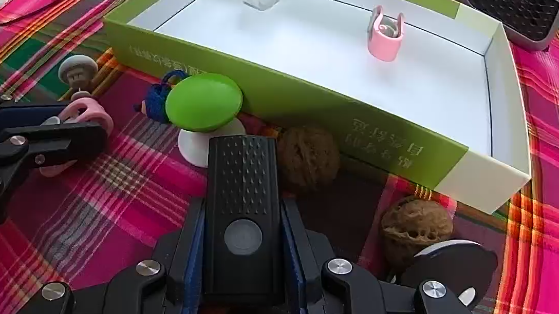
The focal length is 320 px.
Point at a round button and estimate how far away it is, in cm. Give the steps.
Location: (242, 236)
Endpoints: (234, 220), (251, 254)
Apparent size = √((251 - 234)² + (254 - 220)²) = 38 px
Physical size ≈ 1.3 cm
Distance from the camera = focal length · physical size / apparent size = 320 · 1.3 / 38 = 10.9 cm
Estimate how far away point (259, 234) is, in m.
0.101
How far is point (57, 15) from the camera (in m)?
0.263
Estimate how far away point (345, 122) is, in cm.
13.0
